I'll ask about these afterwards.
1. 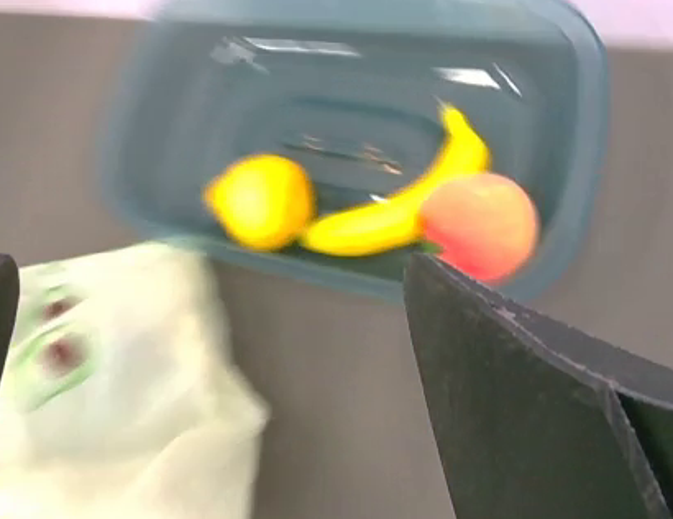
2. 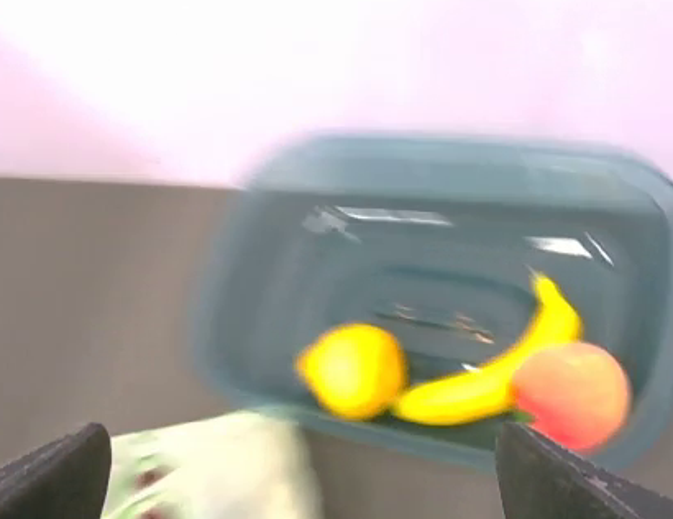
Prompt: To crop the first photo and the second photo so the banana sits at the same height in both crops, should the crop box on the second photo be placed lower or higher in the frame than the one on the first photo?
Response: Lower

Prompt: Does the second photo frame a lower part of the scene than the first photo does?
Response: No

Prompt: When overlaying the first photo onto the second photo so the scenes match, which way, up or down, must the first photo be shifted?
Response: Down

